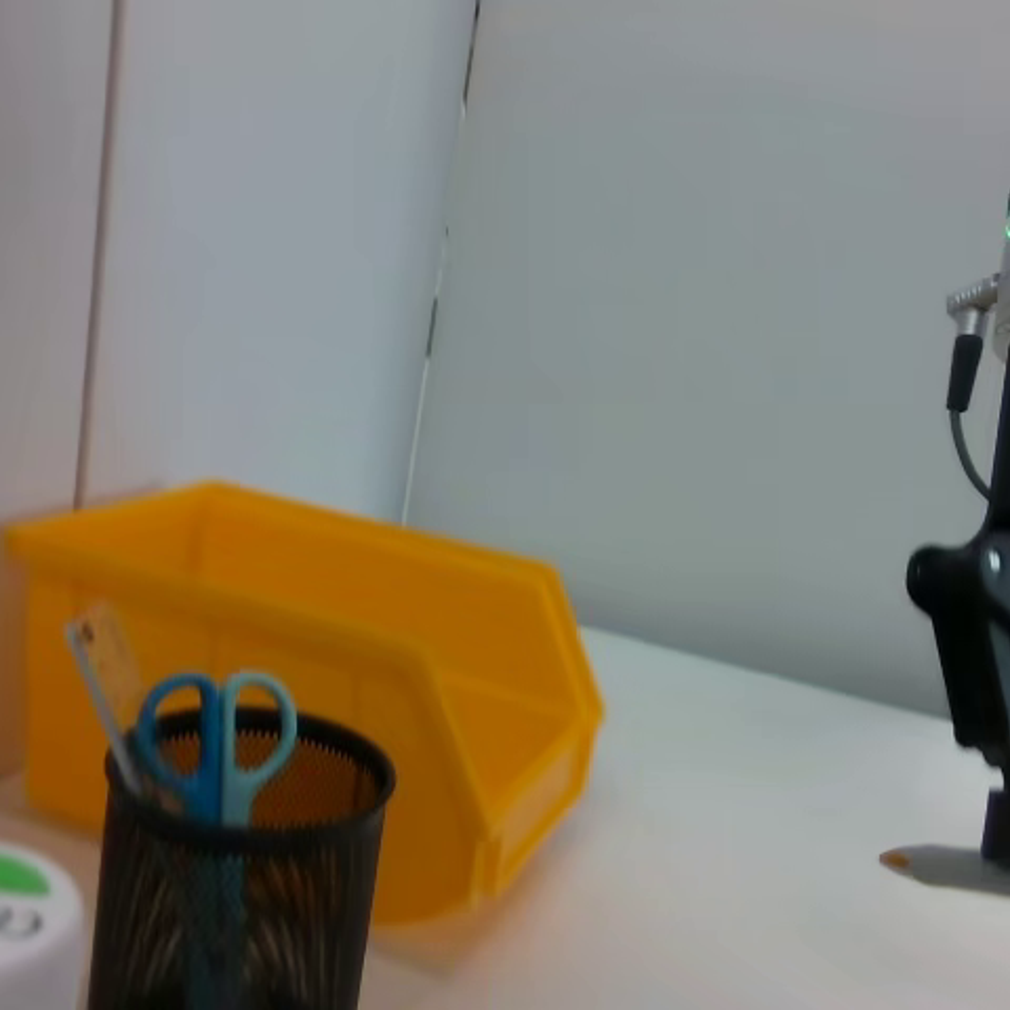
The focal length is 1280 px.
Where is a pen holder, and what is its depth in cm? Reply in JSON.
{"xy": [217, 916], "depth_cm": 34.0}
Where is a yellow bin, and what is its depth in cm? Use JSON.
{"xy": [310, 573], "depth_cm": 61.5}
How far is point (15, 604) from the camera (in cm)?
54.7
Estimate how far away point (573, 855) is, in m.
0.569
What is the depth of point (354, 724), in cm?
46.6
